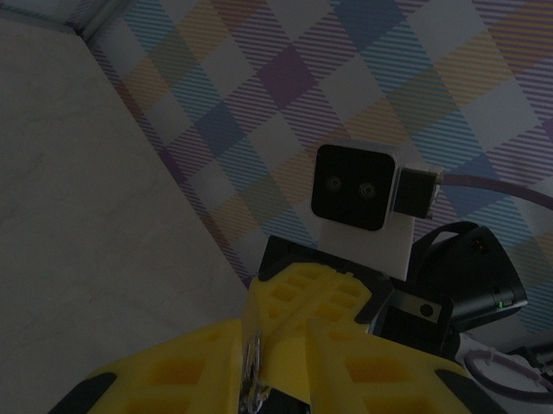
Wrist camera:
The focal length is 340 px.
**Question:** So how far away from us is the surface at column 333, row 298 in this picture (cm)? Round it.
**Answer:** 14

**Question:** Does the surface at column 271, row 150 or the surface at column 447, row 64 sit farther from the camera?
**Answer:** surface at column 271, row 150

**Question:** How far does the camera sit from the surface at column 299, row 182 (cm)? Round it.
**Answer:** 69

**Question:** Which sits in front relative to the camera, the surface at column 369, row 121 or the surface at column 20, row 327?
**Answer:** surface at column 20, row 327

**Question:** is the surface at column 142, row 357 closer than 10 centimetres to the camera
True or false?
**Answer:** True.

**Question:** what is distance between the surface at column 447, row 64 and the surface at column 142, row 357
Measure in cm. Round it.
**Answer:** 64

